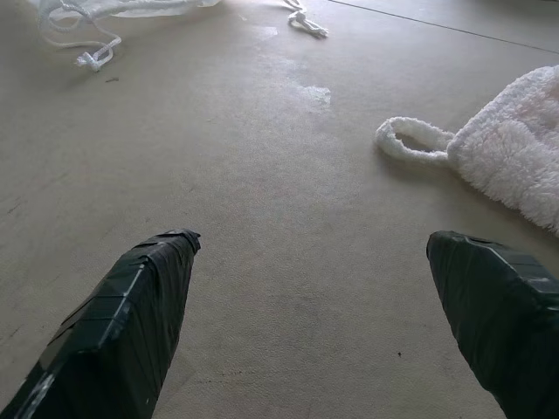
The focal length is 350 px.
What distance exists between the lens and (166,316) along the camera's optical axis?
77mm

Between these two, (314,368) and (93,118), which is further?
(93,118)

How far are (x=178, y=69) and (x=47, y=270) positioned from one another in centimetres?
15.1

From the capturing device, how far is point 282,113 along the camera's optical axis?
0.199 m

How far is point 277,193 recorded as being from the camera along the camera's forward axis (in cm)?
16.1

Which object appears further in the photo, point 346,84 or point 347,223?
point 346,84

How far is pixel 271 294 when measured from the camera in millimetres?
130

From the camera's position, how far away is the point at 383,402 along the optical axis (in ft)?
0.342

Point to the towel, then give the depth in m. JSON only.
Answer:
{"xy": [515, 148], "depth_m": 0.150}

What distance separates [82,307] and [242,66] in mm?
201

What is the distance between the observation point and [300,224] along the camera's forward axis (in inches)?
5.95

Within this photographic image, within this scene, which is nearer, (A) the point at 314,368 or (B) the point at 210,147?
(A) the point at 314,368

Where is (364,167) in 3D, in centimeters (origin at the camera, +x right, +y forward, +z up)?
(4.4, 17.6, 2.2)

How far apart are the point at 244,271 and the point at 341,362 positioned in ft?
0.158

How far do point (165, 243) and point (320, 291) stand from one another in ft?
0.216

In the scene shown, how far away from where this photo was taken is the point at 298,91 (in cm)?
21.6

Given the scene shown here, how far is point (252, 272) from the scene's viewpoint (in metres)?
0.135

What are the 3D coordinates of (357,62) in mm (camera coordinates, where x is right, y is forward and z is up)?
(56, 242, 105)
